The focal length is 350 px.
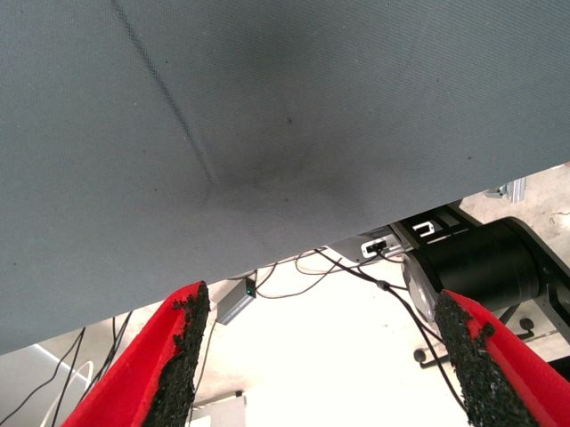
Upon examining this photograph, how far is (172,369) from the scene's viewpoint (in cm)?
7.0

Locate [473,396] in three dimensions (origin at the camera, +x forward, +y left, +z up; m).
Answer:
(0.077, -0.041, -0.040)

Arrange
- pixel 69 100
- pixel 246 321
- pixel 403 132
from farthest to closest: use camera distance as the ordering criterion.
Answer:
pixel 246 321 > pixel 403 132 > pixel 69 100

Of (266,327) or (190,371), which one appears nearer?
(190,371)

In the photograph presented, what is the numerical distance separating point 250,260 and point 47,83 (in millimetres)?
133

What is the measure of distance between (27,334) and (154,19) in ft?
0.701

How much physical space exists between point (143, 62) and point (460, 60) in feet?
0.471

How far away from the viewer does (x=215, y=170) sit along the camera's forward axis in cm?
17.6

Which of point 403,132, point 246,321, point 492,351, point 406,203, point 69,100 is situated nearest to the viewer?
point 492,351

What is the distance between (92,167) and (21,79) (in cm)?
4.4

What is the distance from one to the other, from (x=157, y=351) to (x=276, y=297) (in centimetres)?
144.5

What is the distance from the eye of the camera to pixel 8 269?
0.192 metres

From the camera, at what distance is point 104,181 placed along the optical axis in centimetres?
17.0

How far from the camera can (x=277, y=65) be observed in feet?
0.497

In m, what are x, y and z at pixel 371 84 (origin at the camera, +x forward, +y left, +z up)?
(0.163, -0.038, 0.062)

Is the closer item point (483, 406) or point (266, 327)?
point (483, 406)

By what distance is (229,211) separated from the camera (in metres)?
0.191

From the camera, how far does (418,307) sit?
1.844ft

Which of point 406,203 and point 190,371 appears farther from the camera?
point 406,203

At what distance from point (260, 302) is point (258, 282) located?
0.117 meters

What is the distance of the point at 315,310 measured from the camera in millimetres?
1557

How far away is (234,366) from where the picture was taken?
5.648 ft

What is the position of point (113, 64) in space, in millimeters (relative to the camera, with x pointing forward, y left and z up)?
(141, 73, 63)
